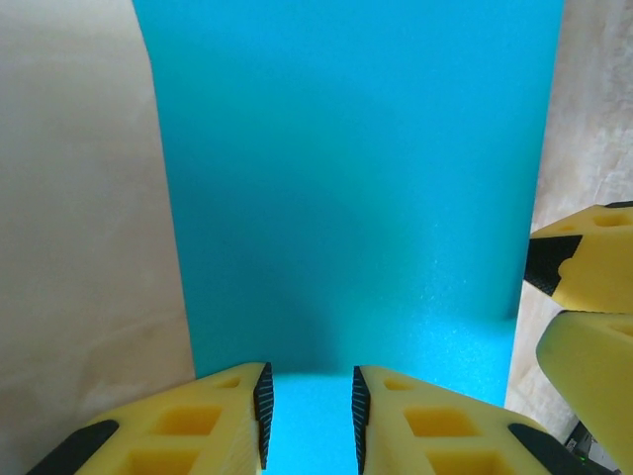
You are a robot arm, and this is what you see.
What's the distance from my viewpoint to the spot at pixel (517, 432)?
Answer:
6.1 centimeters.
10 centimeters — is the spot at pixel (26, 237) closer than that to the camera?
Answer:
yep
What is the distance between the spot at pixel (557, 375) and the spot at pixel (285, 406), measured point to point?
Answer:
Best guess: 6.6 centimeters.
